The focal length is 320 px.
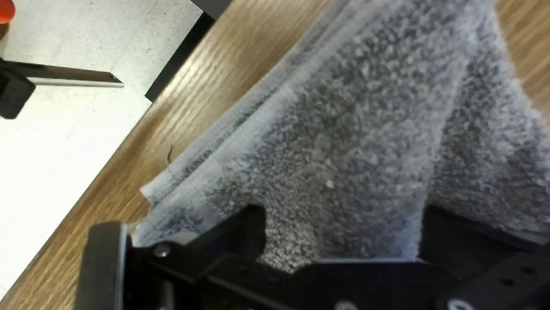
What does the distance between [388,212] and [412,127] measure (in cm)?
3.6

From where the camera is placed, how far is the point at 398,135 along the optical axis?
122 millimetres

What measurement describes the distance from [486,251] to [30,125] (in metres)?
1.097

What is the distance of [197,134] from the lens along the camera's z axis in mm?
143

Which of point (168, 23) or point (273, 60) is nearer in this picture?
point (273, 60)

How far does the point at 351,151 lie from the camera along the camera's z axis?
12.5cm

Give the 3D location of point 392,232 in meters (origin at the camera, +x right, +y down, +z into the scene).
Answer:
(0.050, 0.033, 0.134)

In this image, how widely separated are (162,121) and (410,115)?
4.15 inches

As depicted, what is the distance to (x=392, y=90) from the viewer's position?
118 mm

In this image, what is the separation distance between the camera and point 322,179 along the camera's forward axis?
13.0cm

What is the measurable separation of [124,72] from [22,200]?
516 millimetres

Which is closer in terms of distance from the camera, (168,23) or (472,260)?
(472,260)

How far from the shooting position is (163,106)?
14.2 cm

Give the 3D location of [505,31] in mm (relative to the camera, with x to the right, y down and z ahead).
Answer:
(92, -49, 126)

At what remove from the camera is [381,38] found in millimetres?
115

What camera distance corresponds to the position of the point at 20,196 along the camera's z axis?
3.100 feet

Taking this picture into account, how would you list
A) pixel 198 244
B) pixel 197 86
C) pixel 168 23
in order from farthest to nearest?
pixel 168 23 → pixel 197 86 → pixel 198 244

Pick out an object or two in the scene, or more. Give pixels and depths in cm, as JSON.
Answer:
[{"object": "towel", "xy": [344, 128], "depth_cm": 12.4}]
